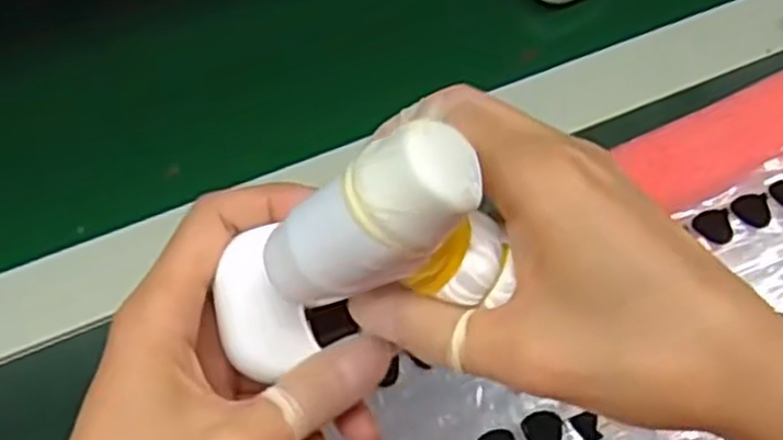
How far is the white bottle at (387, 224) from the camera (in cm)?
19.6
